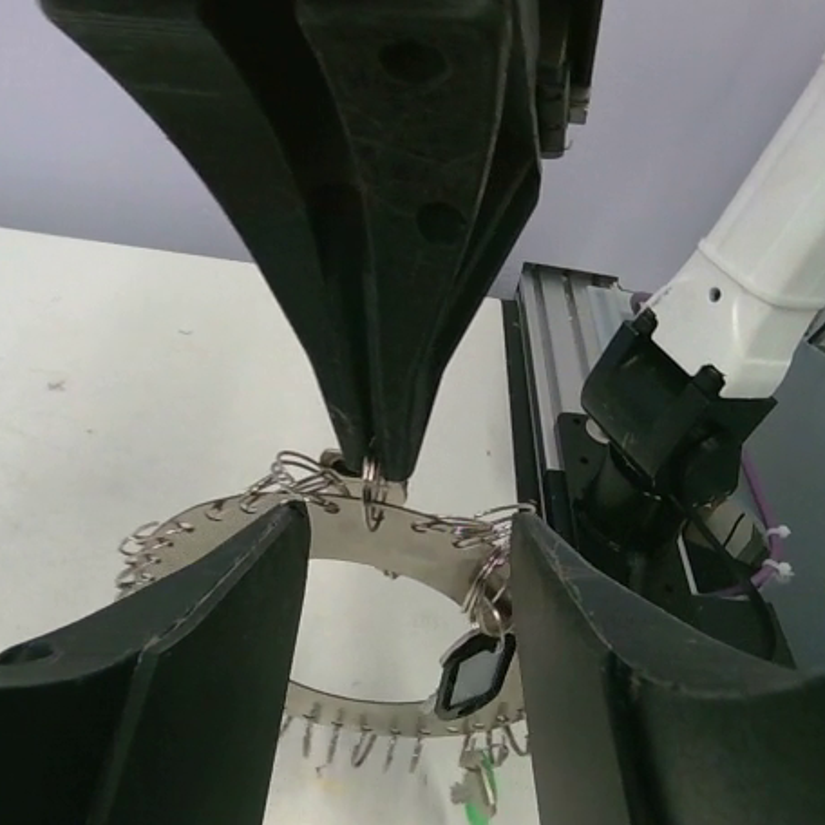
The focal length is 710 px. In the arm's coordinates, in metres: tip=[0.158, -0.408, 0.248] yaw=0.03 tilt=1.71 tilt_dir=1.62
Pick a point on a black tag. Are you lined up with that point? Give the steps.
Black tag: at (474, 650)
Where the gripper would land if lowered straight down: (404, 524)
Error right in the image ≈ 0.023 m
Error up in the image ≈ -0.003 m
Image right, in the arm's axes = (cos(yaw), sin(yaw)) = (cos(0.03), sin(0.03)) = (1.000, 0.030)
Image up, in the arm's axes = (-sin(yaw), cos(yaw)) = (-0.030, 1.000)
Move = error right × image right + error up × image up = 0.023 × (1.000, 0.030) + (-0.003) × (-0.030, 1.000) = (0.023, -0.002) m
Target = tip + move = (0.158, -0.408) + (0.023, -0.002) = (0.181, -0.410) m
Length of the move = √(0.023² + (-0.002)²) = 0.023 m
Lined up (within 0.02 m)? 0.023 ≥ 0.02, so no
